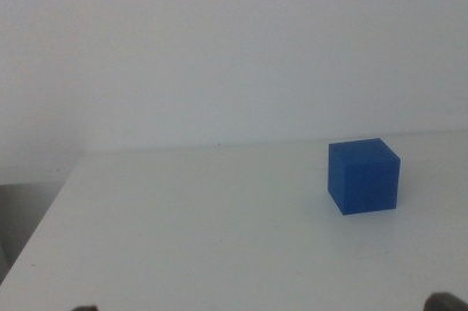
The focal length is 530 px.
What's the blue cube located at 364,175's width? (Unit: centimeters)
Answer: 6.5 centimeters
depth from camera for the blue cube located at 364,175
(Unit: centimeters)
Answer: 46.6 centimeters
